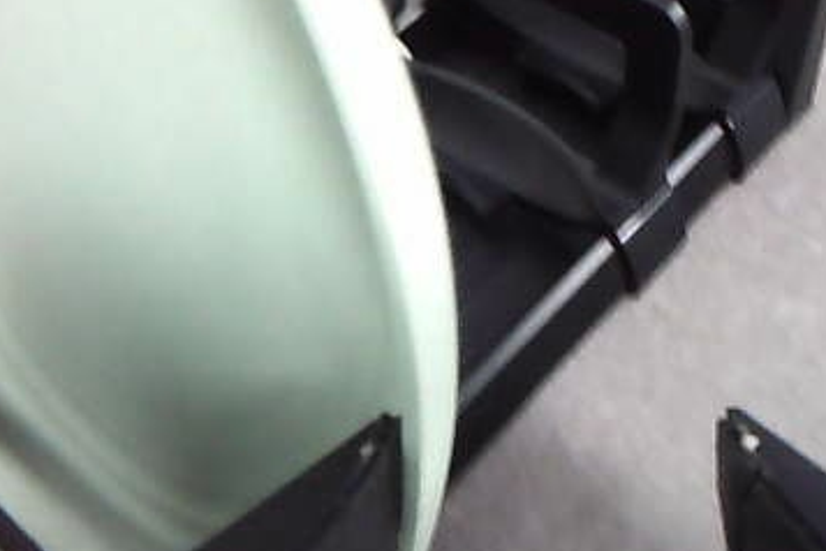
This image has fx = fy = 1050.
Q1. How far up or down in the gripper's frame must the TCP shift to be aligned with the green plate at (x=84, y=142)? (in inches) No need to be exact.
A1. The gripper's vertical error to the green plate at (x=84, y=142), expressed in its own frame, is 1 inch up.

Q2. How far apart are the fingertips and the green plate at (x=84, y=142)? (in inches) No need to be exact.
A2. Right now, the green plate at (x=84, y=142) is 4 inches from the gripper tips.

